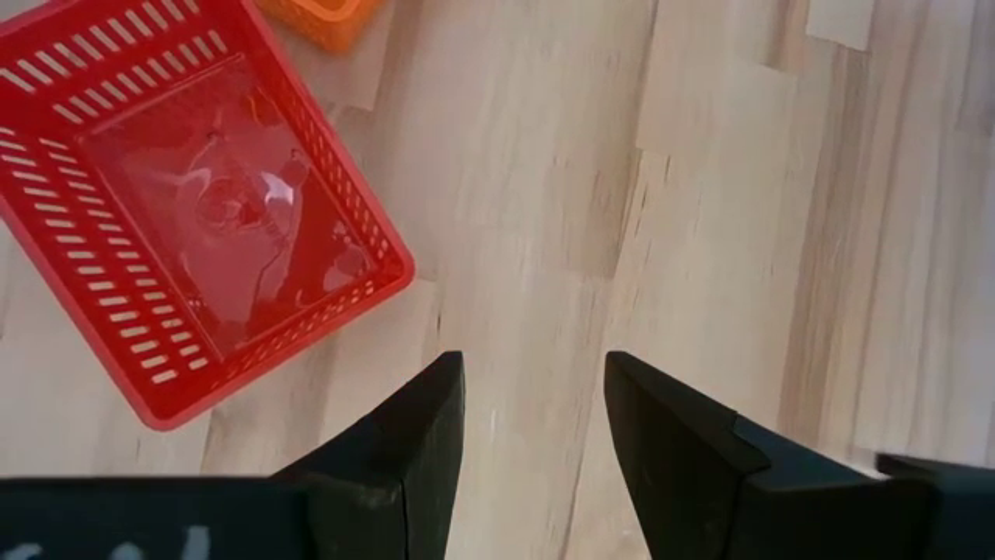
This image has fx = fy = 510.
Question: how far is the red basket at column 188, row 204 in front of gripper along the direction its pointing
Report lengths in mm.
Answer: 131 millimetres

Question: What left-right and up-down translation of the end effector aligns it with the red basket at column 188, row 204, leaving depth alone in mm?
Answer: left by 151 millimetres, up by 9 millimetres

